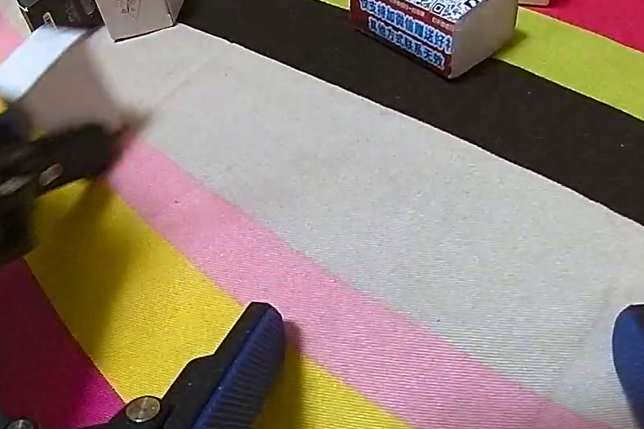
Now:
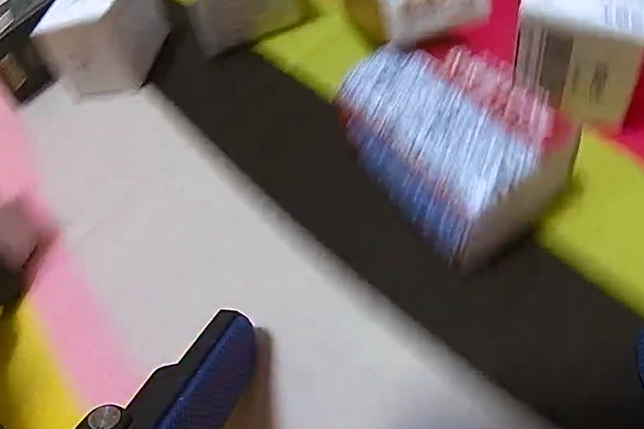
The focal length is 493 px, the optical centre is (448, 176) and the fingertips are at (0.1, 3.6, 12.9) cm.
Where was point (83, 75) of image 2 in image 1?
[126, 18]
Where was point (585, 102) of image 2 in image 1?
out of view
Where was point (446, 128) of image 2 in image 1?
out of view
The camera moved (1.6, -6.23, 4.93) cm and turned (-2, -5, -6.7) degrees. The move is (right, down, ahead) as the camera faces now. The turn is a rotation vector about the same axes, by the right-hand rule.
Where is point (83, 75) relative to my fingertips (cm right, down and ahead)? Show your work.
Match in image 1: (126, 18)
Lens distortion: too large to triangulate
Depth by eye ≈ 15.5 cm
Right of the camera ≈ -14.7 cm
Down from the camera ≈ -4.1 cm
From the fingertips = (right, down, depth) − fingertips = (-14.7, -4.1, 15.5) − (0.1, 3.6, 12.9) = (-14.8, -7.7, 2.6) cm
Between the fingers? no
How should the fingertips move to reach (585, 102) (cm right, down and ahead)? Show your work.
Match in image 1: out of view, so can't triangulate
Depth by eye ≈ 14.9 cm
Right of the camera ≈ 4.3 cm
Down from the camera ≈ -2.3 cm
From the fingertips = (right, down, depth) − fingertips = (4.3, -2.3, 14.9) − (0.1, 3.6, 12.9) = (4.2, -5.9, 2.0) cm
Between the fingers? no
